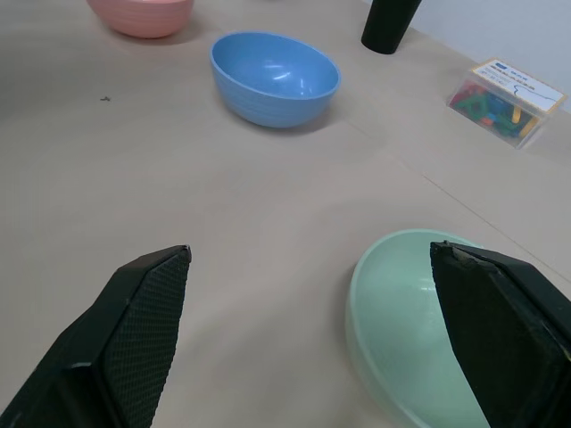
<question>what is distance between the point at column 115, row 306 and the point at column 380, row 381
Answer in cm.</question>
<answer>15.3</answer>
<question>what is distance between the point at column 169, row 292 and the point at column 480, row 131
Answer in cm.</question>
<answer>51.1</answer>
<question>what is distance between the point at column 361, row 202 and the point at column 269, row 60
Answer in cm.</question>
<answer>19.5</answer>
<question>Which lies at a shorter distance from the camera: the point at column 480, row 131 or the point at column 361, row 202?</question>
<answer>point at column 361, row 202</answer>
<question>In this picture, how far from the camera is the point at column 380, row 381 in cm?</question>
<answer>17.6</answer>
<question>Quick one: how much further out is the point at column 269, row 60 than the point at column 169, row 292 in cm?</question>
<answer>30.7</answer>
<question>Camera distance of the point at column 294, row 86 in cm?</question>
<answer>39.8</answer>
